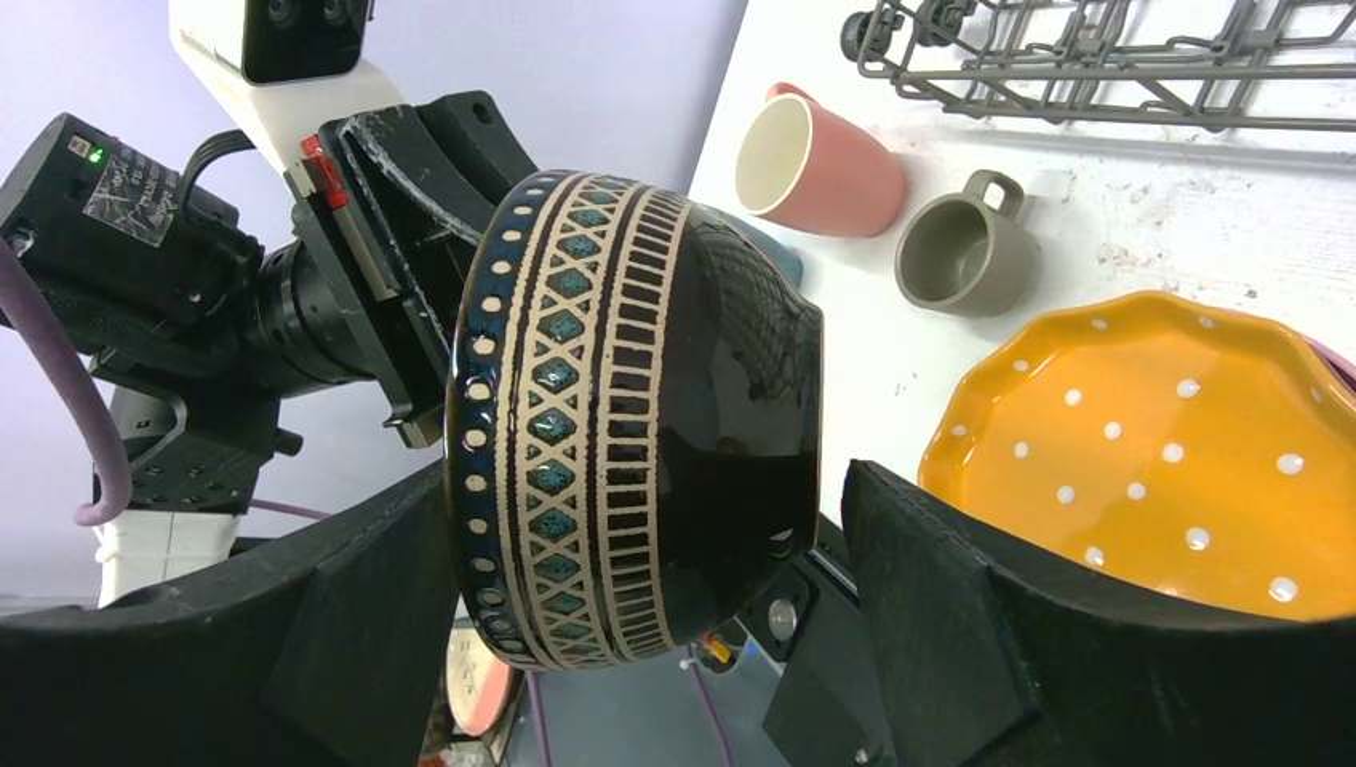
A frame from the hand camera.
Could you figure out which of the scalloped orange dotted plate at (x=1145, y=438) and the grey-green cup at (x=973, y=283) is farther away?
the grey-green cup
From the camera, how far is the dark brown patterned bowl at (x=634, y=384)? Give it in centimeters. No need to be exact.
about 11 cm
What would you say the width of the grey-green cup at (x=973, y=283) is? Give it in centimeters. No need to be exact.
about 7 cm
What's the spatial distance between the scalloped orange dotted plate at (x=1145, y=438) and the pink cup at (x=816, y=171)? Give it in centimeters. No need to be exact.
about 24 cm
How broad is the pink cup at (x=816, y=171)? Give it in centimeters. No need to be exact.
about 8 cm
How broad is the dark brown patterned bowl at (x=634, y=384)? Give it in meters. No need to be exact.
about 0.07 m
